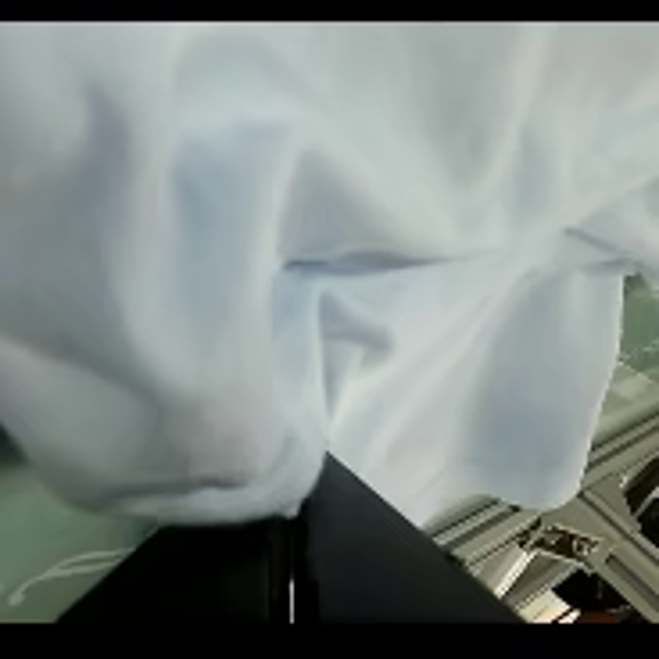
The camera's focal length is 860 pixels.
Question: Could you tell me how far apart pixel x=646, y=453 and pixel x=617, y=567 really are (cm)?
Answer: Around 10.9 cm, point to point.

Question: Determine the distance from pixel x=639, y=316 to pixel x=1, y=542. Answer in cm.
Answer: Around 25.1 cm, point to point.

Question: Estimate how far from the lens pixel x=646, y=453 is. Answer in cm.
Answer: About 48.4 cm.

Question: Where along the depth axis is pixel x=603, y=445, counting from the camera (cm)?
Answer: Close to 42.8 cm.

